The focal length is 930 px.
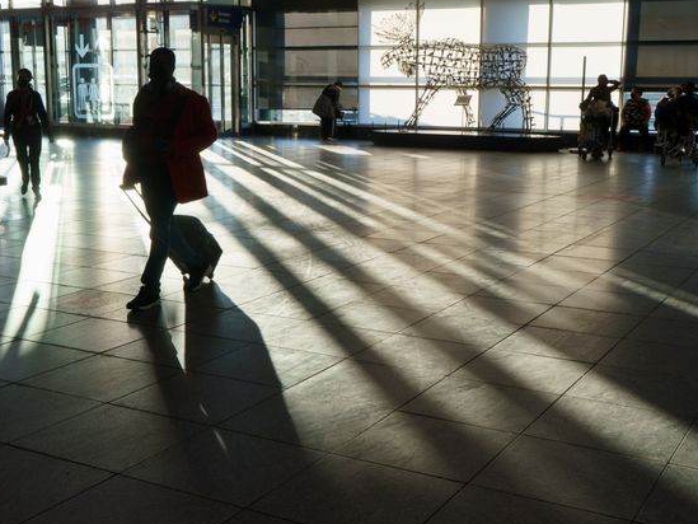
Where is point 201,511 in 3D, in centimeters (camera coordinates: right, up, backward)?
(-52, -87, -325)

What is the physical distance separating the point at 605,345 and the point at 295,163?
12.8 m

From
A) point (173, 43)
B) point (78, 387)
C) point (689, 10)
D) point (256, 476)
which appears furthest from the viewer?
point (173, 43)

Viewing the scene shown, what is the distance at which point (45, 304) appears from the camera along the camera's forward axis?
632cm

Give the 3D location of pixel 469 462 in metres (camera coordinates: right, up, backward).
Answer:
(0.48, -0.79, -3.69)

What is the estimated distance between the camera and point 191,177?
606 centimetres

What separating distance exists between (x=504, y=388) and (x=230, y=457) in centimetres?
153

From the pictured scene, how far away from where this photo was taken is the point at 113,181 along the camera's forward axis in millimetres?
14303

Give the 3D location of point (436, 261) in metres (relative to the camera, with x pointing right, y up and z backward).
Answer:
(0.75, 0.01, -7.96)

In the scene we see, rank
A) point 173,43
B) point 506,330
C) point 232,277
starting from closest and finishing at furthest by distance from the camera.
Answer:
point 506,330, point 232,277, point 173,43

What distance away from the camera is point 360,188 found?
13403mm

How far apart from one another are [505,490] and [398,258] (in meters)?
4.74

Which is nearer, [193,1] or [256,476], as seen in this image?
[256,476]

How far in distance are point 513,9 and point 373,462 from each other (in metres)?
21.4

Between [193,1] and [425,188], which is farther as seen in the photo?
[193,1]

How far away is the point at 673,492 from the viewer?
3399mm

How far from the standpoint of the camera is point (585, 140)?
18.8 meters

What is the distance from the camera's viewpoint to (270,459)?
3715mm

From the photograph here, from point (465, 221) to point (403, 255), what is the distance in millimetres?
2132

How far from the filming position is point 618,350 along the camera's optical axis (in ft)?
17.3

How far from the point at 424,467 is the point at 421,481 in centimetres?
13

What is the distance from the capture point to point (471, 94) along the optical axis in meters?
23.8

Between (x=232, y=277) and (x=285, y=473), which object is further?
(x=232, y=277)
